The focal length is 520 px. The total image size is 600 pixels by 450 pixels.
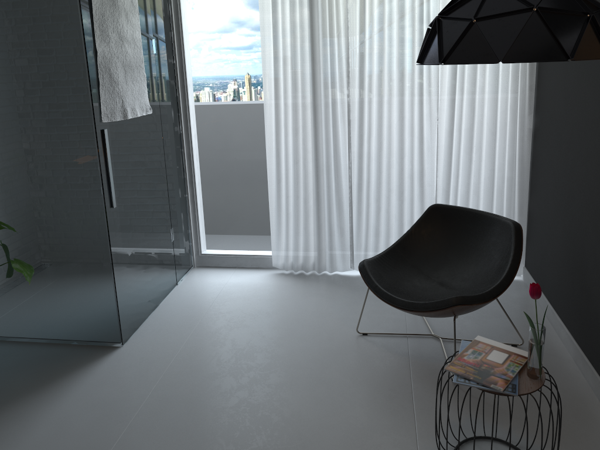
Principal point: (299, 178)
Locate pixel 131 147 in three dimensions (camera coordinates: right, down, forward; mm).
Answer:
(-1024, -191, 3146)

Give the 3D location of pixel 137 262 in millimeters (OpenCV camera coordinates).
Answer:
(-1010, 520, 3228)

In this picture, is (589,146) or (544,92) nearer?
(589,146)

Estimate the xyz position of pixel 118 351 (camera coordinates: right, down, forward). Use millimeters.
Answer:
(-1044, 997, 2981)

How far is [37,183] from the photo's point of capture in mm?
2880

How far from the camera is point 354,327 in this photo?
315 centimetres

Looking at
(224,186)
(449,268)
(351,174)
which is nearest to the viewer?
(449,268)

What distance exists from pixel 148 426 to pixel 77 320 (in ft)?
3.21

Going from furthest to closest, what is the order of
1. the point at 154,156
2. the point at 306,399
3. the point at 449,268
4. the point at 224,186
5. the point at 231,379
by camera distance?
the point at 224,186
the point at 154,156
the point at 449,268
the point at 231,379
the point at 306,399

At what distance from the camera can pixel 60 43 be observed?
267 cm

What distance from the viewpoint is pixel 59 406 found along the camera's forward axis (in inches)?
99.2

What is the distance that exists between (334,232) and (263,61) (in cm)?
136

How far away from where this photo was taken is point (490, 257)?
292cm

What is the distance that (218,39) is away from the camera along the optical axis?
380 cm

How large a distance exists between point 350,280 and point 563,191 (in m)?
1.59

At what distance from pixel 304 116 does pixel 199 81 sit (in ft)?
2.85

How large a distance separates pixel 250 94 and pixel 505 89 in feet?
5.87

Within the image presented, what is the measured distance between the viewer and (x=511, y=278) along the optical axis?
8.71 feet

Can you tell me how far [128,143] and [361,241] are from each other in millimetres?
1805

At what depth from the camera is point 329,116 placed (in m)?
3.70

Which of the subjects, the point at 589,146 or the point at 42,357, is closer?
the point at 589,146

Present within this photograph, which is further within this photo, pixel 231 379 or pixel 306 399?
pixel 231 379

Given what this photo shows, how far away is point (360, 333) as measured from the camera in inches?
121
